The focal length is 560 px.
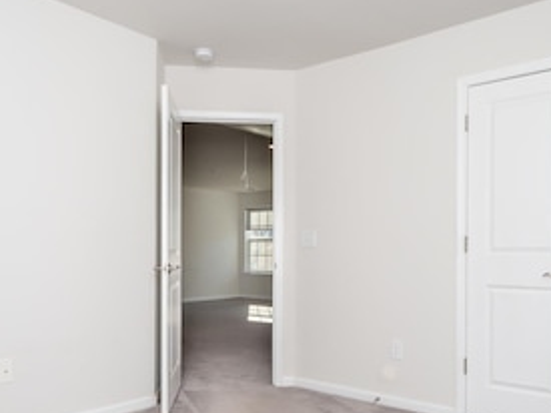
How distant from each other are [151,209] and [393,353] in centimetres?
193

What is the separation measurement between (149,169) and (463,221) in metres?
2.10

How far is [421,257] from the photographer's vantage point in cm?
365

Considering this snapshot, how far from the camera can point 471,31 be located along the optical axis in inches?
138

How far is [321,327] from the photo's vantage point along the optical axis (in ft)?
13.7

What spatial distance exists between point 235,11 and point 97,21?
0.89m

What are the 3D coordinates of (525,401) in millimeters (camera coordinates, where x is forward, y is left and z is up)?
(3139, -1459, -1140)

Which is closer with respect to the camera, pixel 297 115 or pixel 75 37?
pixel 75 37

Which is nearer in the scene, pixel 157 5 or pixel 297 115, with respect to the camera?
pixel 157 5

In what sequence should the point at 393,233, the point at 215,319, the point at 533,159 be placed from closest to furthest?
the point at 533,159 < the point at 393,233 < the point at 215,319

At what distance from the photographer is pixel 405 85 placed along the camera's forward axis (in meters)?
3.81

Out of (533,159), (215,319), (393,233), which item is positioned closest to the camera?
(533,159)

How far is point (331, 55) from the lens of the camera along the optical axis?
411cm

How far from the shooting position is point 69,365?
329 centimetres

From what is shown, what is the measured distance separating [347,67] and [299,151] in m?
0.73

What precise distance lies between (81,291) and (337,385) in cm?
193

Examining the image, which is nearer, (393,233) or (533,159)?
(533,159)

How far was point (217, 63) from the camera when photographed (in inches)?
169

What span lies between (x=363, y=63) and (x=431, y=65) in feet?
1.80

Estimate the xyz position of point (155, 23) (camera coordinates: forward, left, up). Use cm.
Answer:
(360, 75, 114)

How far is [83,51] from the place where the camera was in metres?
3.49

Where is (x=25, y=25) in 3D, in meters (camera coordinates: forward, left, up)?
(3.21, 1.39, 1.00)

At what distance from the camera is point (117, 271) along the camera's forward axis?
11.8 feet
